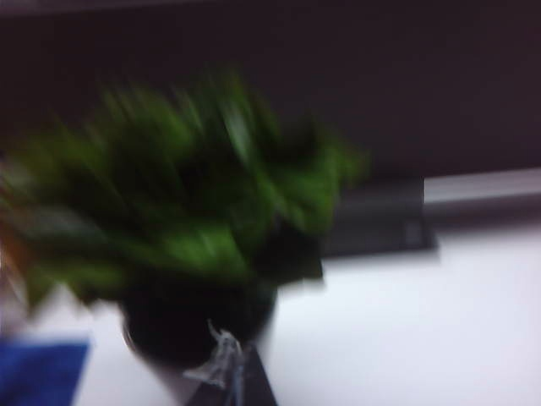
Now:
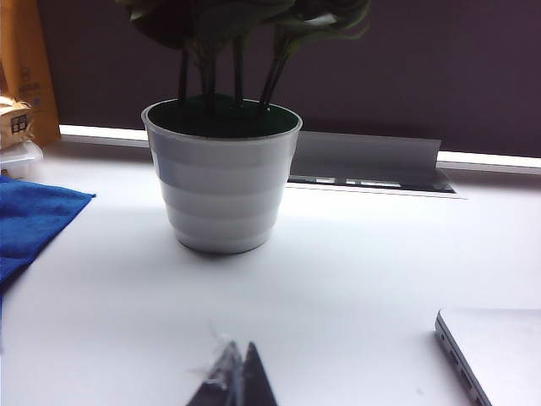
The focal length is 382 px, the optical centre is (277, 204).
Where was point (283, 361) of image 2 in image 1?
out of view
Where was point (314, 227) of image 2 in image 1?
[303, 346]
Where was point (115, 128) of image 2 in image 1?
hidden
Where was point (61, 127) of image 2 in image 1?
hidden
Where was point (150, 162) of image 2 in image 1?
hidden
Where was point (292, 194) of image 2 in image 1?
hidden
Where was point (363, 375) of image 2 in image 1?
out of view
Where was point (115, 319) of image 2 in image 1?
out of view
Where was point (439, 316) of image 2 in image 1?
out of view
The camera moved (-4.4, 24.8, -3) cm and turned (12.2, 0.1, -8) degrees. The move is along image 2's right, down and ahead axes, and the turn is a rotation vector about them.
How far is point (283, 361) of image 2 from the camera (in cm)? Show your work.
Same point in image 1: out of view, so can't triangulate
Depth by eye ≈ 28.2 cm
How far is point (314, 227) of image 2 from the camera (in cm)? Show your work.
Same point in image 1: (303, 346)
Lens distortion: small
Corrected for the turn = (303, 346) rotated by (-12.2, -0.1, 8) degrees = (277, 451)
Parallax in y = 451 - 227 = 224 px
Pixels from centre = 451 - 204 = 247 px
Depth = (focal length * move down - pixels from centre * move ahead) / parallax = (382 * 24.8 - 247 * (-3)) / 224 = (9473.6 - (-741)) / 224 = 10214.6 / 224 = 45.6 cm
